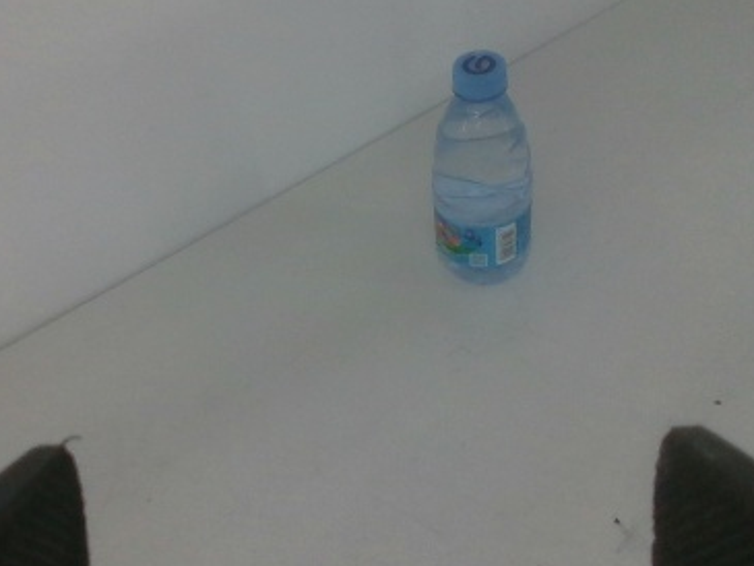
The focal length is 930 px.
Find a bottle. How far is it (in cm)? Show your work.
Location: (482, 172)
Opposite edges: (432, 166), (531, 166)
Span in the image = 531 − 432 = 99 px
Real span ≈ 6.2 cm
Depth = focal length × real span ÷ span in the image = 930 × 6.2 ÷ 99 = 58.2 cm
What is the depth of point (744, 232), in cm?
64.3
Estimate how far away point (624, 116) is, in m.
0.744
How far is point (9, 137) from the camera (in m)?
0.578
